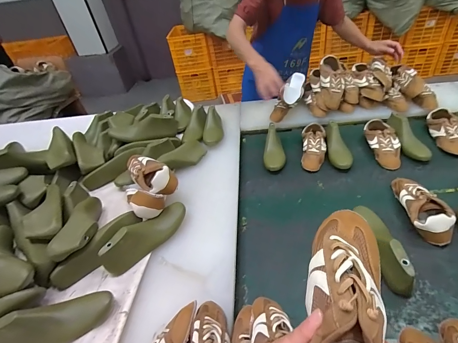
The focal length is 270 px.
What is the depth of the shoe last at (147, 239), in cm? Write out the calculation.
Opposite edges: (103, 265), (183, 204)
True size ≈ 27.1 cm
Size in pixels = √((183 - 103)² + (265 - 204)²) = 101 px
Depth = focal length × true size / size in pixels = 270 × 27.1 / 101 = 72.4 cm
